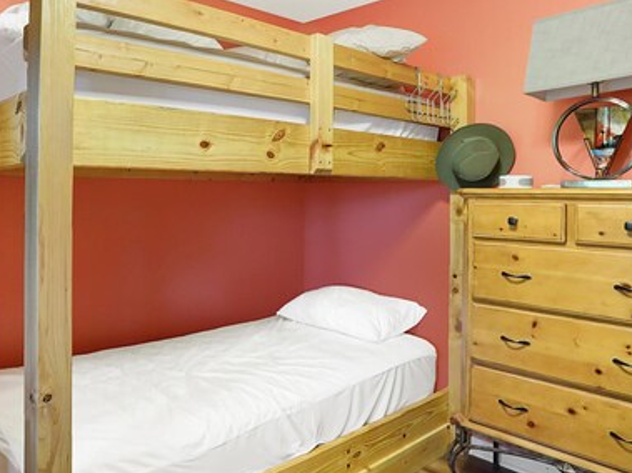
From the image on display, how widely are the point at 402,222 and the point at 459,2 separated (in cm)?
115

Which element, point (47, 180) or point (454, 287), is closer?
point (47, 180)

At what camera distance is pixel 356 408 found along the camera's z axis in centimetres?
218

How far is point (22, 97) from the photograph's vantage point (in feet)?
4.05

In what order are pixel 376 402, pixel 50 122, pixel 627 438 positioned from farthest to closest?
1. pixel 376 402
2. pixel 627 438
3. pixel 50 122

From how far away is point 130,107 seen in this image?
1.31 metres

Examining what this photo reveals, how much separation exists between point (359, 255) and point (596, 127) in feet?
4.52

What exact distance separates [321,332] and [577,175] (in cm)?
135

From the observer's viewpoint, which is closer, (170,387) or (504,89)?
(170,387)

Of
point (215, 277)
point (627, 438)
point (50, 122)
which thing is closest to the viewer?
point (50, 122)

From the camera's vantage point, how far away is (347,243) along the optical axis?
3197 mm

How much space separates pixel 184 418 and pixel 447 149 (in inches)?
64.7

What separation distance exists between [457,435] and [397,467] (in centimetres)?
28

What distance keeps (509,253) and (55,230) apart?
5.33 feet

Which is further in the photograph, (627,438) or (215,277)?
(215,277)

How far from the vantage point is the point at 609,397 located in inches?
76.0

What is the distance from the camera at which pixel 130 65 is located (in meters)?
1.31

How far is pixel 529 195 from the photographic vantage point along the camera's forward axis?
2.05 meters

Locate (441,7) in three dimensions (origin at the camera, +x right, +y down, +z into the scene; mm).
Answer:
(627, -1171, 2692)

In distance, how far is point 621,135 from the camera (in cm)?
215

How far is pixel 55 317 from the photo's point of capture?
120cm

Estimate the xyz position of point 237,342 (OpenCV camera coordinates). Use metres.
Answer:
(-0.38, 0.50, 2.52)

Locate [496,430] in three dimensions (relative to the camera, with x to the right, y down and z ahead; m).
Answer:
(0.67, 0.73, 2.18)
